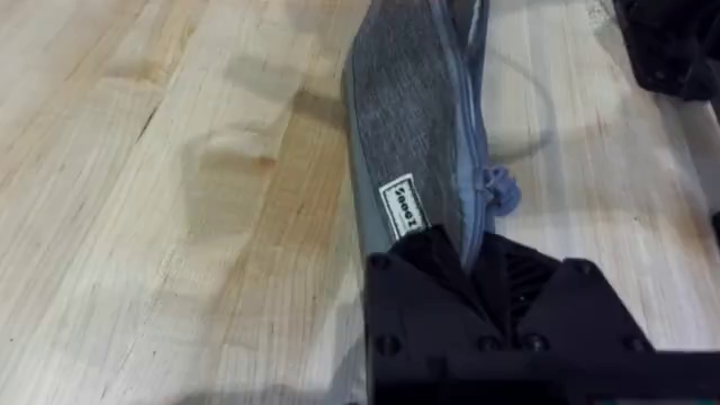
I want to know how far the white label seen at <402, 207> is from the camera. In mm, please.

223

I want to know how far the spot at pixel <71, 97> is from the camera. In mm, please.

278

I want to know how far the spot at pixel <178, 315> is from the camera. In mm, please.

218

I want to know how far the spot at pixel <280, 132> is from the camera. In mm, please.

288

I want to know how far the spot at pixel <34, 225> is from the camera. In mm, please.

232

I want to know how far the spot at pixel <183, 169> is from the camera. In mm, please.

263

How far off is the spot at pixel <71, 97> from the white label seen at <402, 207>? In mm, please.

238

